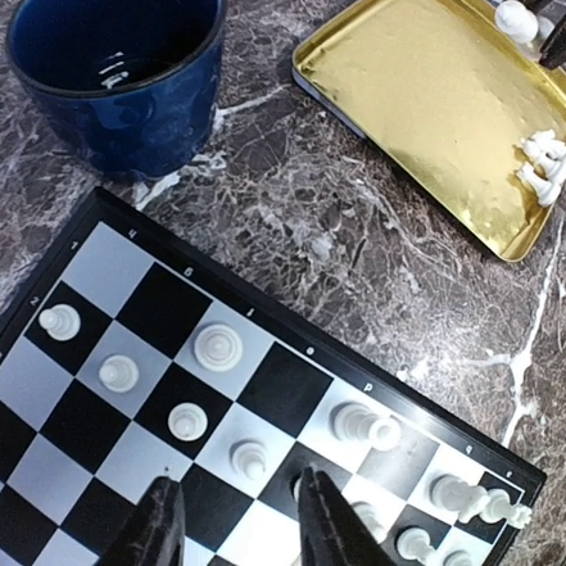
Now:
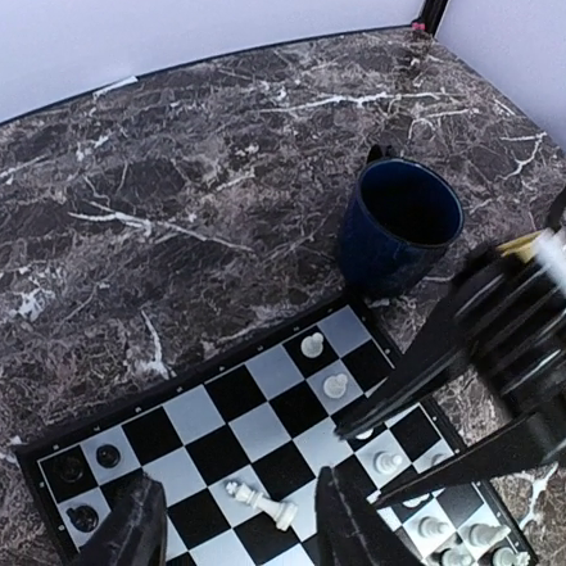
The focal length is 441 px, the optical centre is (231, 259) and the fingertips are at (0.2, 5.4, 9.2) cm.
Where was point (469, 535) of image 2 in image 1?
[430, 499]
